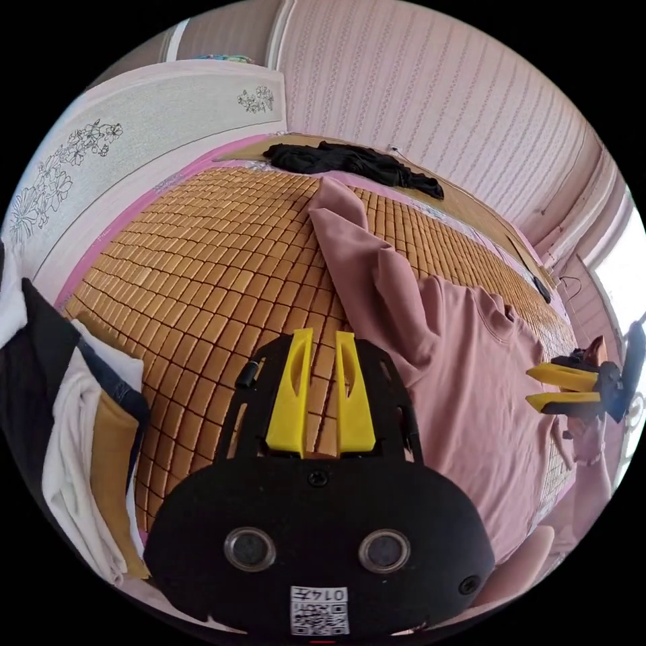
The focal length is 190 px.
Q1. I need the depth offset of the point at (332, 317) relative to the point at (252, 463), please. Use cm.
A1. 18.1 cm farther.

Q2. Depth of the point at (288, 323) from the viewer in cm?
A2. Close to 21.6 cm.

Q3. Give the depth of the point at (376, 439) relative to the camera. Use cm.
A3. It's roughly 6.2 cm from the lens.

